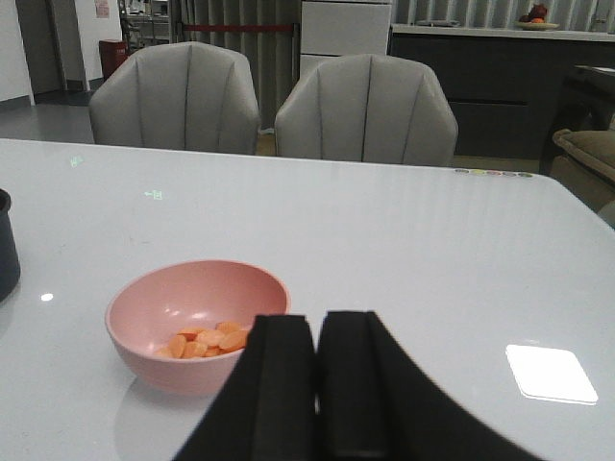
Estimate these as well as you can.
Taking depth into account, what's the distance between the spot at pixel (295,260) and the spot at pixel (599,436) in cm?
32.4 cm.
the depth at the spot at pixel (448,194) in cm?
76.9 cm.
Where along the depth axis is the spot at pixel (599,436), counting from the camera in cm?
33.1 cm.
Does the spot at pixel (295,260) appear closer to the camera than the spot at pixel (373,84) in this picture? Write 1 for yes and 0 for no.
1
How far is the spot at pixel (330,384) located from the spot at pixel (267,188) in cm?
68.4 cm.
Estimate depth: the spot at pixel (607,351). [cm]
41.8 cm.
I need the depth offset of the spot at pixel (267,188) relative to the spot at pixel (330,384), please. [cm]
67.6 cm.
